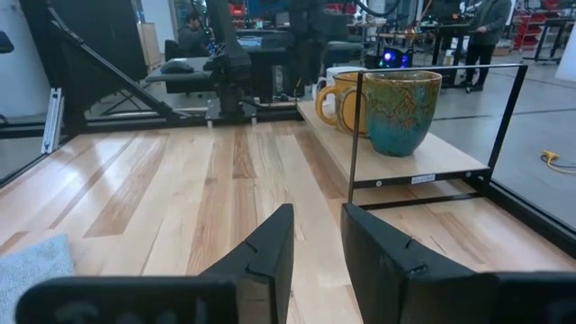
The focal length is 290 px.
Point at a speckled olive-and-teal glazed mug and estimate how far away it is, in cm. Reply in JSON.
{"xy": [402, 93], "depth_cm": 38.0}
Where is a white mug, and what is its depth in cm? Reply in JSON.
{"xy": [328, 104], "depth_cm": 54.6}
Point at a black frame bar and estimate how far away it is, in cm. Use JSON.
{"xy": [482, 174], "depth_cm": 40.5}
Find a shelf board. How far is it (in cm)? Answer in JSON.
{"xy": [436, 157], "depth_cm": 43.3}
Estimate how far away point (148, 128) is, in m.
0.715
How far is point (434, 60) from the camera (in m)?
4.448
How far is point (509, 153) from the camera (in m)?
2.627
